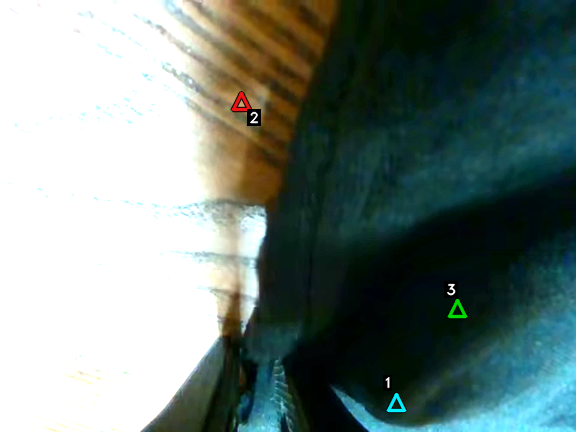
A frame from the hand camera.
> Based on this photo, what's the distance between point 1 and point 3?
3.4 cm
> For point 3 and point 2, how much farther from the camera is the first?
2.5 cm
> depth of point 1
10.0 cm
